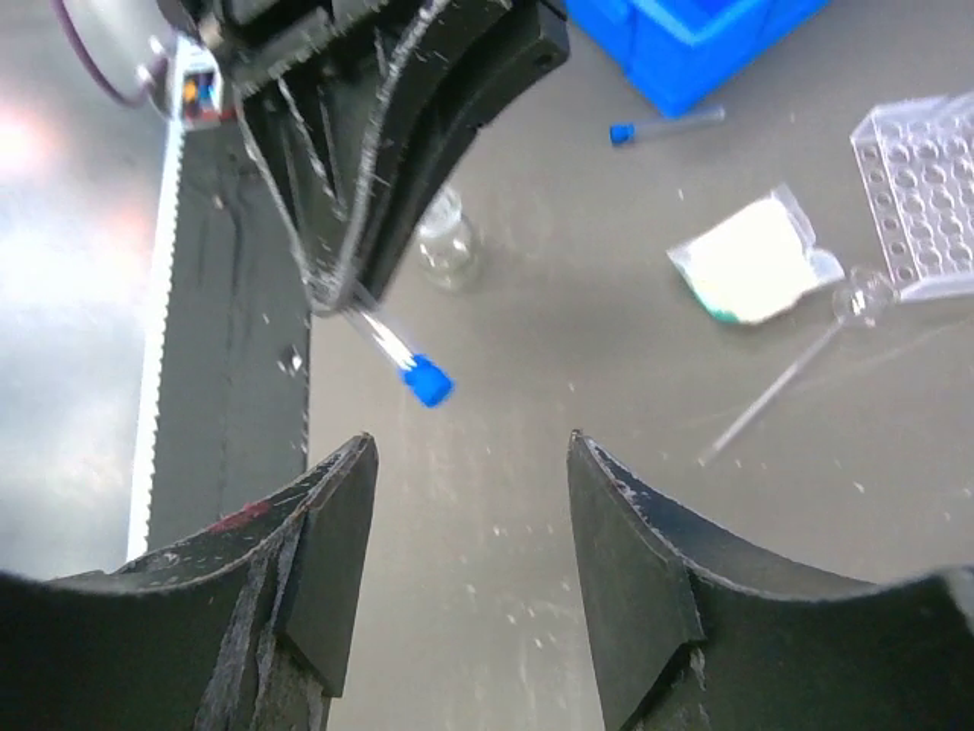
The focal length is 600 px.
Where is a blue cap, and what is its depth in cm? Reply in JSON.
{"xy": [428, 381], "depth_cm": 19.9}
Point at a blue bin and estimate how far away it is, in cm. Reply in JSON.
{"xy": [677, 49], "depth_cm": 39.9}
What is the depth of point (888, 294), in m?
0.414
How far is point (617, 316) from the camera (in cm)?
43.0
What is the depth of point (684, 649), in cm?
6.6
